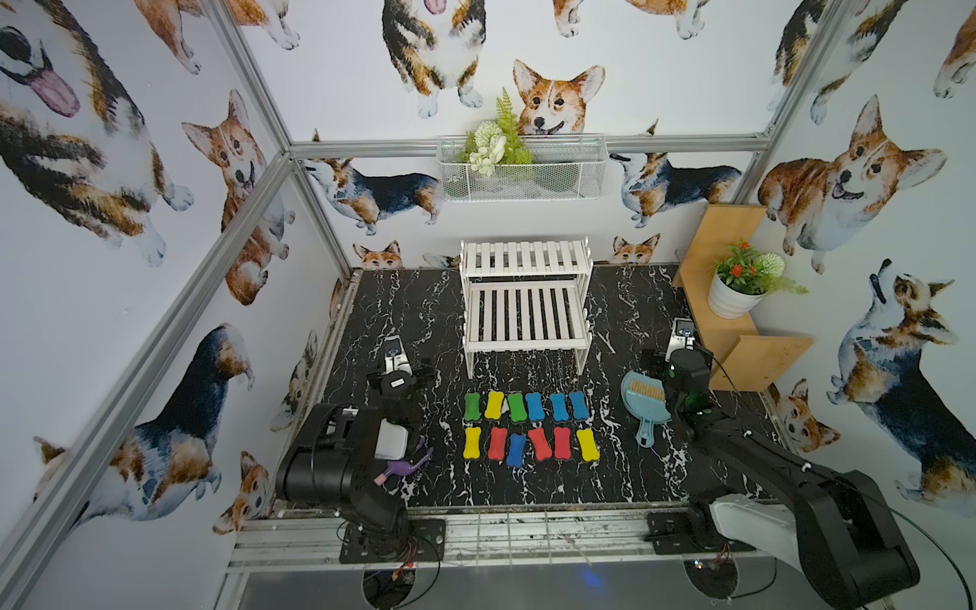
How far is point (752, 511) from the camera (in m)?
0.581
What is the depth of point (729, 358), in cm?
84.9
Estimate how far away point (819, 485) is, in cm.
45.5
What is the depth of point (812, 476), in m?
0.469
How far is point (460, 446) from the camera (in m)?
0.872
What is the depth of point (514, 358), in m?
1.026
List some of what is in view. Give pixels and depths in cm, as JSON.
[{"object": "green potted plant", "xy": [741, 267], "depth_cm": 91.3}, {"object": "white wooden two-tier shelf", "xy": [530, 297], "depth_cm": 99.7}, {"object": "wooden corner shelf", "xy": [737, 359], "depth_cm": 85.2}, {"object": "white plant pot", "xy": [728, 302], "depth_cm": 96.3}]
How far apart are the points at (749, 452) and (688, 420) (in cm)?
12.2
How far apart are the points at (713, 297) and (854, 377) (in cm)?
32.5
